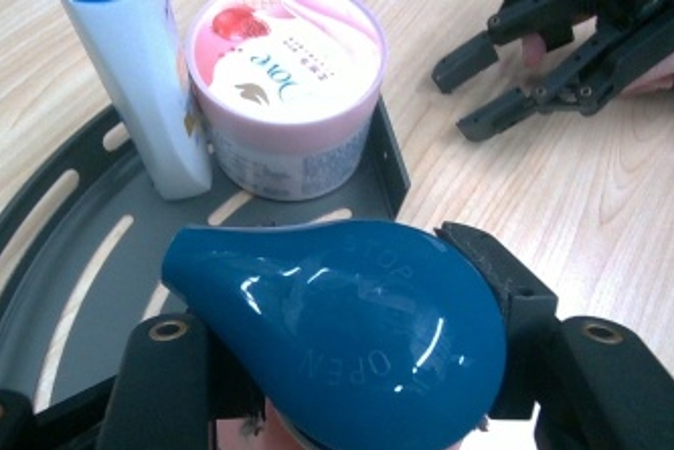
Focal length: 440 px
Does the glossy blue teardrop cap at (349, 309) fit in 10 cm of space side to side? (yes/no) yes
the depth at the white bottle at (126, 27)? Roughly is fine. 14 cm
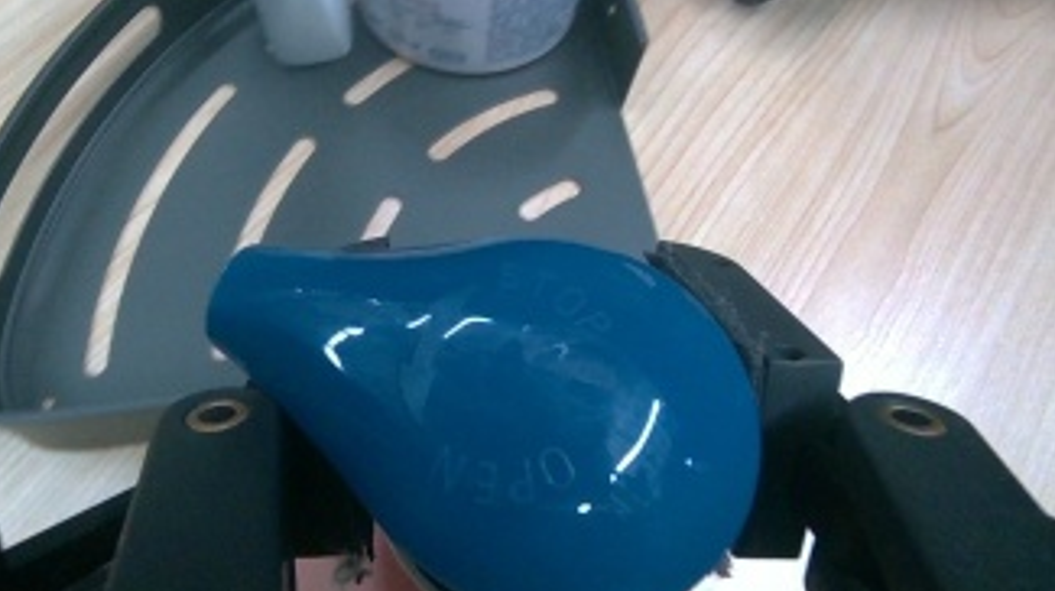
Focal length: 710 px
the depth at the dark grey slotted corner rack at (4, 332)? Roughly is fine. 22 cm
